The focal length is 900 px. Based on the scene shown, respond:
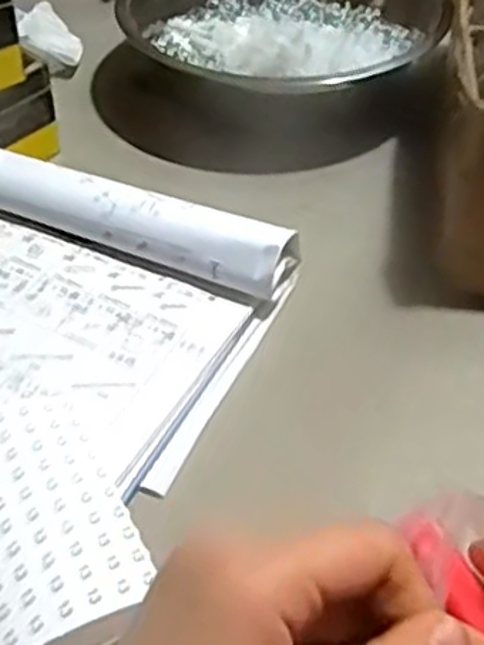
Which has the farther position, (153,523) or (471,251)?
(471,251)

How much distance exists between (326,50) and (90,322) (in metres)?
0.270

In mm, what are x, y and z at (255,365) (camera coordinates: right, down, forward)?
(7, 22, 499)

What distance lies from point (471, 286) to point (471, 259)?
18 millimetres

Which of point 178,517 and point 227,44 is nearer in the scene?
point 178,517

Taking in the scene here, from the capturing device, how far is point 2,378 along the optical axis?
0.476 metres

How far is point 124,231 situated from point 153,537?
18.3 cm

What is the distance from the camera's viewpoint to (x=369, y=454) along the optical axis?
464mm

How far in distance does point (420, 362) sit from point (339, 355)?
44 millimetres

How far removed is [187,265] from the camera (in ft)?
1.685

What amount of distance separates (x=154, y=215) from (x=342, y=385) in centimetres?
14.5

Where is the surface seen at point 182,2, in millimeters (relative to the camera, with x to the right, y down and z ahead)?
(-49, -264, 717)

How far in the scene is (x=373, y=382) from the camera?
49.7cm

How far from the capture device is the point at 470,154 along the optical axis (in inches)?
18.54

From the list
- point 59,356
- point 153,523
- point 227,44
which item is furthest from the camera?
point 227,44

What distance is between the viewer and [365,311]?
528mm

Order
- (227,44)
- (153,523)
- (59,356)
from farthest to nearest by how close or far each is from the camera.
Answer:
(227,44) → (59,356) → (153,523)

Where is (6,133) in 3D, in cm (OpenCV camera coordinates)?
(-15.7, -12.6, 58.3)

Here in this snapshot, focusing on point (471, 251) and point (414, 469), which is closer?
point (414, 469)

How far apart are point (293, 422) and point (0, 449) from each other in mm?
148

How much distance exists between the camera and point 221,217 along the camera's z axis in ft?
1.691

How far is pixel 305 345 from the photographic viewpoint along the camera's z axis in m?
0.510

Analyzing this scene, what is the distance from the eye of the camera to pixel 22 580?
14.75 inches
